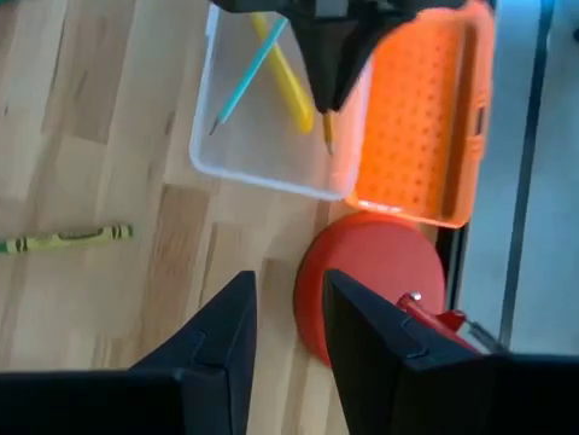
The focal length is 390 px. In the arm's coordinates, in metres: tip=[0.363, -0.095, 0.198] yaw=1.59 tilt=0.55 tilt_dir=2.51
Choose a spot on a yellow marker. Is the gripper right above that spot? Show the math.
Yellow marker: pixel (117, 231)
Where the gripper would land: (173, 261)
Error right in the image ≈ -0.041 m
Error up in the image ≈ 0.022 m
Image right, in the arm's axes = (cos(yaw), sin(yaw)) = (cos(1.59), sin(1.59)) = (-0.019, 1.000)
Image up, in the arm's axes = (-sin(yaw), cos(yaw)) = (-1.000, -0.019)
Move = error right × image right + error up × image up = -0.041 × (-0.019, 1.000) + 0.022 × (-1.000, -0.019) = (-0.021, -0.041) m
Target = tip + move = (0.363, -0.095) + (-0.021, -0.041) = (0.342, -0.136) m
Length of the move = √((-0.021)² + (-0.041)²) = 0.046 m
Lined up (within 0.02 m)? 0.046 ≥ 0.02, so no
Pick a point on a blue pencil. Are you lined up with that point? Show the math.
Blue pencil: pixel (279, 28)
Where the gripper would land: (173, 261)
Error right in the image ≈ 0.080 m
Error up in the image ≈ 0.189 m
Image right, in the arm's axes = (cos(yaw), sin(yaw)) = (cos(1.59), sin(1.59)) = (-0.019, 1.000)
Image up, in the arm's axes = (-sin(yaw), cos(yaw)) = (-1.000, -0.019)
Move = error right × image right + error up × image up = 0.080 × (-0.019, 1.000) + 0.189 × (-1.000, -0.019) = (-0.191, 0.076) m
Target = tip + move = (0.363, -0.095) + (-0.191, 0.076) = (0.172, -0.019) m
Length of the move = √((-0.191)² + 0.076²) = 0.206 m
Lined up (within 0.02 m)? 0.206 ≥ 0.02, so no
